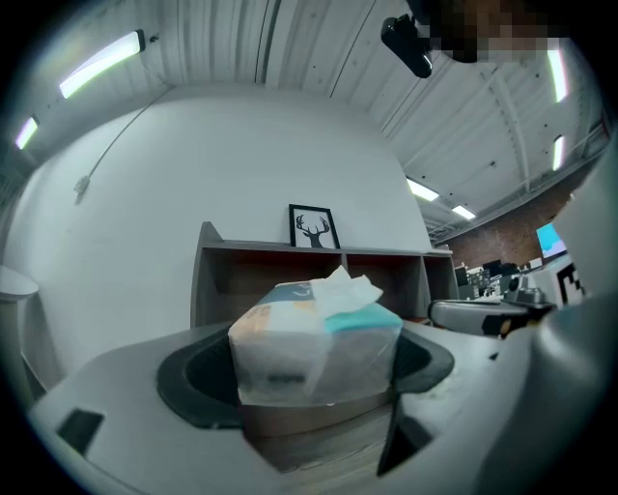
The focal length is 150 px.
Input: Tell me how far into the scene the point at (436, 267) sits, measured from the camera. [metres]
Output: 0.539
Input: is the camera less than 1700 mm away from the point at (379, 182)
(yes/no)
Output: yes
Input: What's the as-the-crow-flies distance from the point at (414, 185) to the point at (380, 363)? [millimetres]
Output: 2271
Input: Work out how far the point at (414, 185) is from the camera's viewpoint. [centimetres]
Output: 163.5
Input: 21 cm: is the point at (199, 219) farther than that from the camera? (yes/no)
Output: yes
